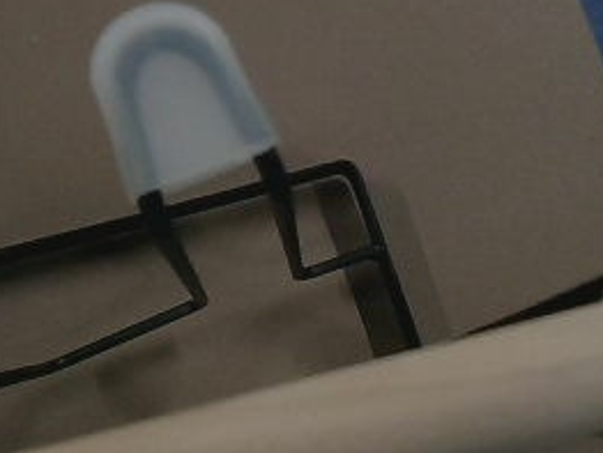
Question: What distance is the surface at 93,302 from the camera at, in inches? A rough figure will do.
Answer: 12 inches

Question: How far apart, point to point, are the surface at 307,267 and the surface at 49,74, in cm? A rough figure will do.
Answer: 9 centimeters

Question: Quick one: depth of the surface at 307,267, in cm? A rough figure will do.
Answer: 30 centimeters

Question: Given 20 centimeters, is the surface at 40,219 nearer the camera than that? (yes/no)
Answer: No

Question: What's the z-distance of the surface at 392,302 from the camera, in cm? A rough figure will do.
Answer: 30 centimeters

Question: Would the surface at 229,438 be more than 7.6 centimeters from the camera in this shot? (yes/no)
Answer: Yes

